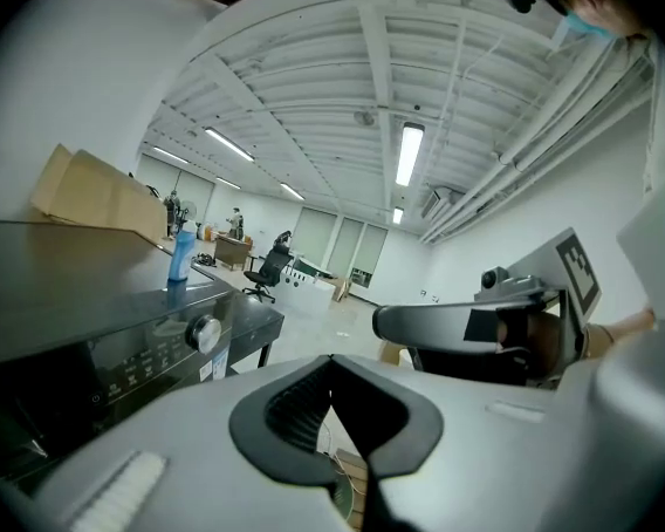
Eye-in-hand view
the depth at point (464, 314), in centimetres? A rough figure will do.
9
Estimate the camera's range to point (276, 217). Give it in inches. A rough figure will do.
195
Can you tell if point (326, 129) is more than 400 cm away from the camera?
No.
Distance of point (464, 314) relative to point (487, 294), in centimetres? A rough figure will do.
8
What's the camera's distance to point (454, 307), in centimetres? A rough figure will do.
9
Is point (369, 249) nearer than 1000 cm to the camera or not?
Yes.
